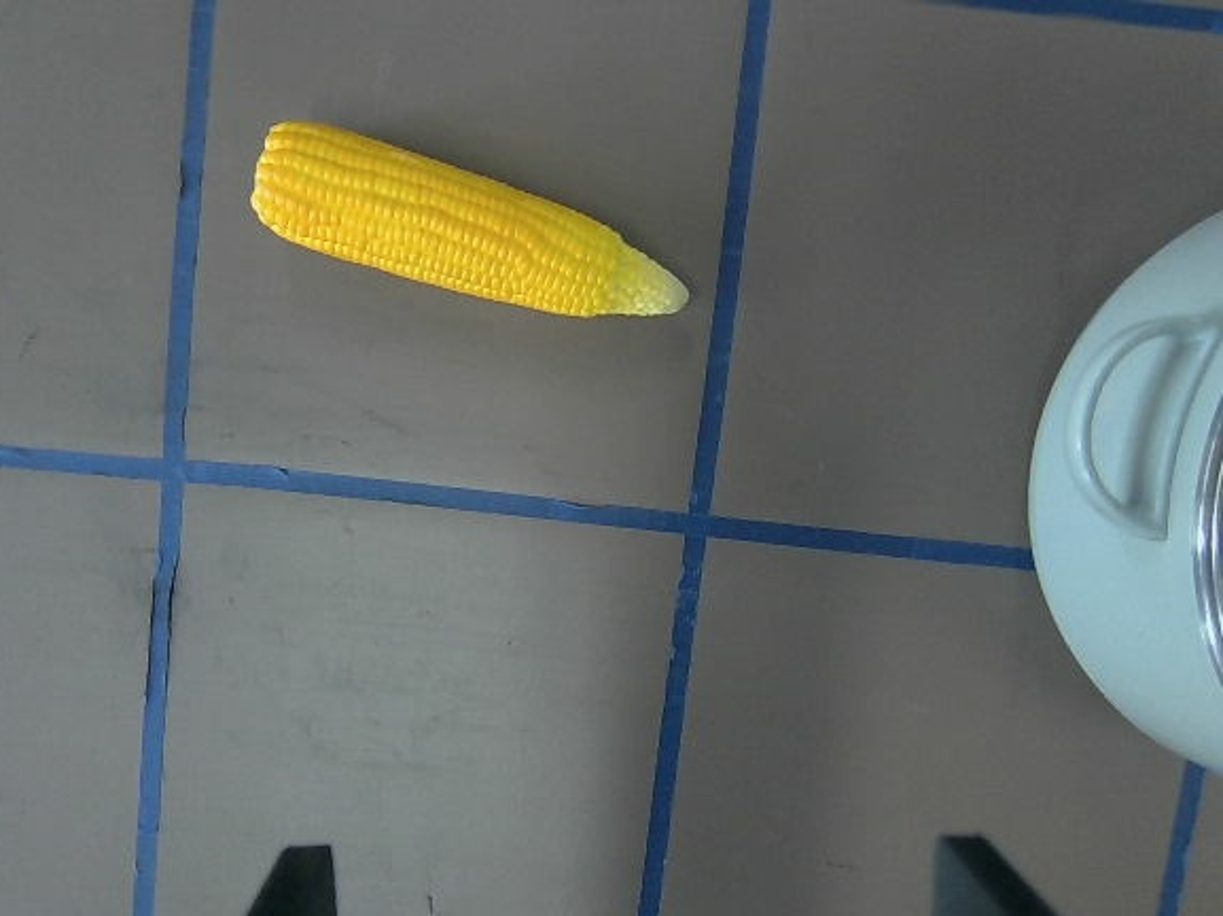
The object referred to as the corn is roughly 179 mm long.
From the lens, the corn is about 386 mm away.
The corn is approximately 46 mm in width.
